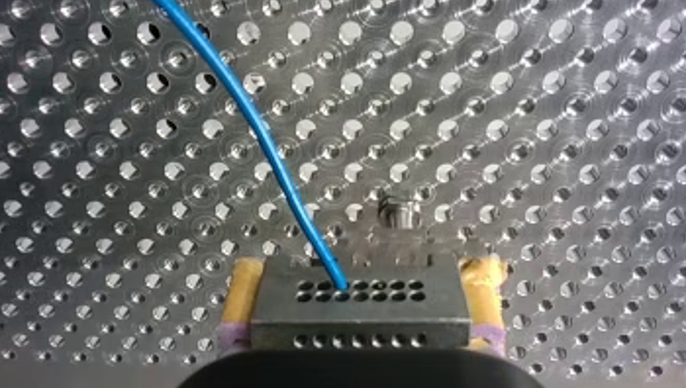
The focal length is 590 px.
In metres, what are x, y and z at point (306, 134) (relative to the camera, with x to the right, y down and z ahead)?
(-0.017, -0.028, 0.275)

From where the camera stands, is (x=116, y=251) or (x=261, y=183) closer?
(x=261, y=183)

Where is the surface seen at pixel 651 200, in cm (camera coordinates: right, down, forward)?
(14.6, 0.3, 27.8)

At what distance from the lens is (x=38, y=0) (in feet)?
0.838

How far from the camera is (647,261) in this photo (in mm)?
293

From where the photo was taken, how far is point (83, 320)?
0.333m

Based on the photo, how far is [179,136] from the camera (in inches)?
11.03

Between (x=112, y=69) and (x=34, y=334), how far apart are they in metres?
0.170

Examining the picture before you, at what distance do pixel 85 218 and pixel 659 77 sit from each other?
0.278 metres

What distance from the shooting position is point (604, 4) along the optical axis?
239mm

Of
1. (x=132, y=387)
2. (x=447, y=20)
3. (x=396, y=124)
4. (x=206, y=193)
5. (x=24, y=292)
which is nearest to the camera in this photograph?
(x=447, y=20)

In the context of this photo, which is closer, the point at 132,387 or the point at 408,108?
the point at 408,108

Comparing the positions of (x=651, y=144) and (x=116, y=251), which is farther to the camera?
(x=116, y=251)

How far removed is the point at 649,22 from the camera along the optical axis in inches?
9.49

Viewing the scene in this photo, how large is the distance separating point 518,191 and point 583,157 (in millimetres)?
33

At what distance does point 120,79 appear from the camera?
269mm

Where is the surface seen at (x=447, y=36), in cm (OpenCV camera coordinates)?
(4.4, -6.7, 24.9)

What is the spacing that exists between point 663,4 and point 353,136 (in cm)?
13.9

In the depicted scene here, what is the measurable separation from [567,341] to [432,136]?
143 mm

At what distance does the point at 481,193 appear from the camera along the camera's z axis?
0.282m

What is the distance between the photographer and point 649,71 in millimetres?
250

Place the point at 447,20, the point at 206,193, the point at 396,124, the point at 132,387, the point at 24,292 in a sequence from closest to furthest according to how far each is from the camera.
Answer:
the point at 447,20
the point at 396,124
the point at 206,193
the point at 24,292
the point at 132,387

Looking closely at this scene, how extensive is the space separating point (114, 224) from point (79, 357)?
0.100 m
